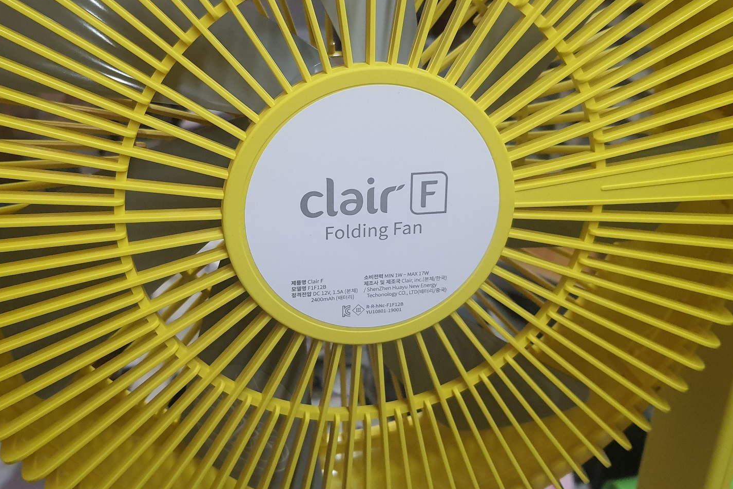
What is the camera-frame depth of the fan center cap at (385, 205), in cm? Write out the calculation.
Edge pixels: (221, 205), (512, 203)
Physical size across the line of sight: about 10.2 cm
Size in the image = sqrt((512 - 221)^2 + (205 - 203)^2) = 291 px
Focal length: about 780 px
Depth = focal length * physical size / size in the image = 780 * 10.2 / 291 = 27.3 cm
